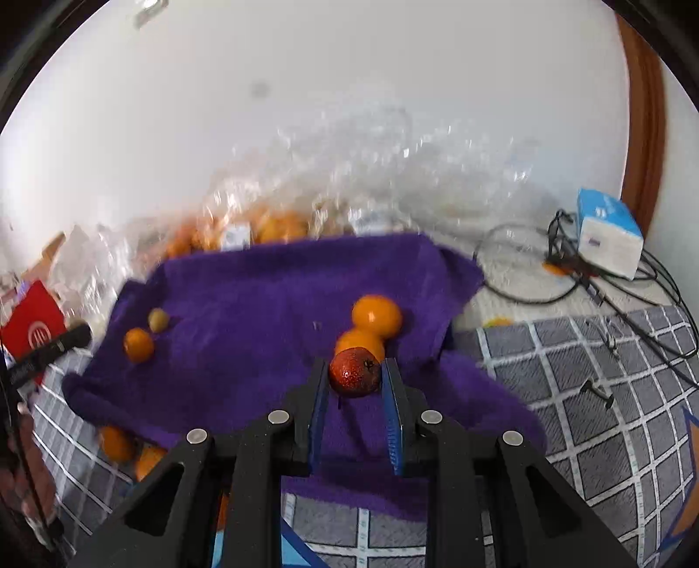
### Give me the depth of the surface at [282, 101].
29.4 cm

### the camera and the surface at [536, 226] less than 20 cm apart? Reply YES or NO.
NO

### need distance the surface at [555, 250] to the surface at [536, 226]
5.1 cm

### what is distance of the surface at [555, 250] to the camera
24.8 cm

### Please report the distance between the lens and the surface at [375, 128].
29.6 cm

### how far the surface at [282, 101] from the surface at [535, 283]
38.7 cm

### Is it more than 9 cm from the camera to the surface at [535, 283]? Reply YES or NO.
YES

